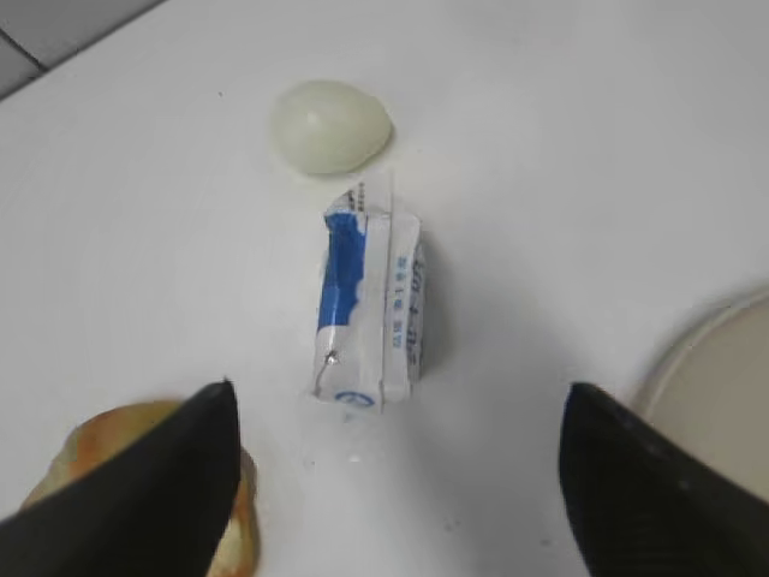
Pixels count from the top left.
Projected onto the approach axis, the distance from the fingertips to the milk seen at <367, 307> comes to 3.3 in.
